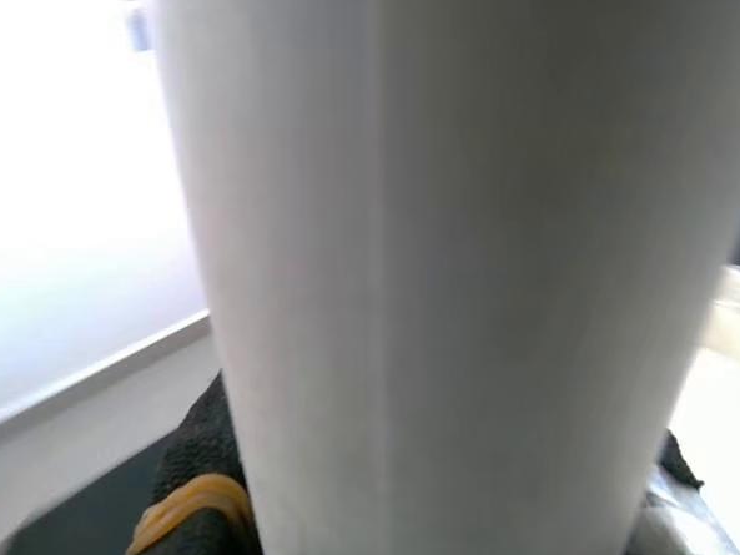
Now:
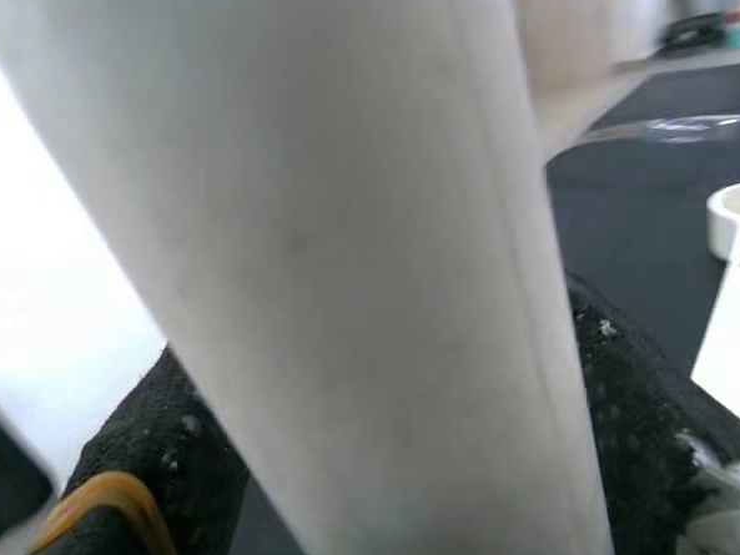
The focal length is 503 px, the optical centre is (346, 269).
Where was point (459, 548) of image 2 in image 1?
out of view
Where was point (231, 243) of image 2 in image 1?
out of view
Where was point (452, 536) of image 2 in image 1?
out of view
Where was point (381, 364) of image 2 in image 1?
out of view
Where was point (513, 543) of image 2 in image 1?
out of view
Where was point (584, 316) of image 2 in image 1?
on the gripper
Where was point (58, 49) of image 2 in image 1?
out of view
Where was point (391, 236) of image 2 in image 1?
out of view
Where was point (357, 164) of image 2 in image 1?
out of view
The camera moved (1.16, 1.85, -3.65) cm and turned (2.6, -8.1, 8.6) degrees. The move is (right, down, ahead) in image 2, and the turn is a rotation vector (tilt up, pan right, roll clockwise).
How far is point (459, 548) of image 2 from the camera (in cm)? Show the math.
In image 1: out of view, so can't triangulate
Depth by eye ≈ 5.8 cm
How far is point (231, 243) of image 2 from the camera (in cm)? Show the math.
In image 1: out of view, so can't triangulate
Depth by eye ≈ 5.1 cm
